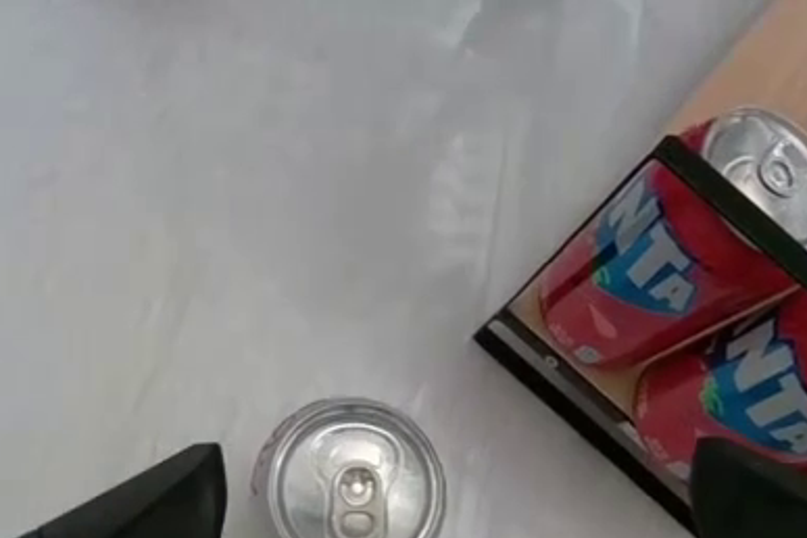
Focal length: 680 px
Poking the slim can near (653, 274) so it moves toward the image's vertical centre line: right or left side?
Answer: right
If you traced a finger across the picture starting from its left side, would it hit the silver can near (347, 474) after the slim can near (653, 274)?
Answer: no
